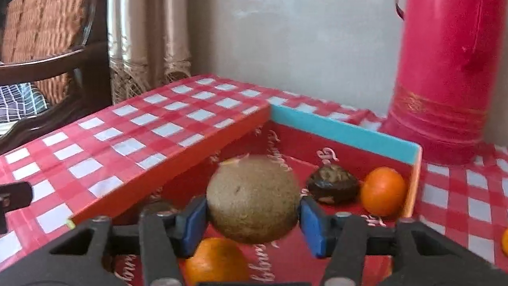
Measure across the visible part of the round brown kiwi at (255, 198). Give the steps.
Actual size ≈ 3.9 cm
Endpoints: (207, 202), (300, 196)
Size in the image = √((300 - 207)² + (202 - 196)²) = 93 px
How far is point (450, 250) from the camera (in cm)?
6.5
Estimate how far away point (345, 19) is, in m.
0.470
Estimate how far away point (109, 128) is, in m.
0.382
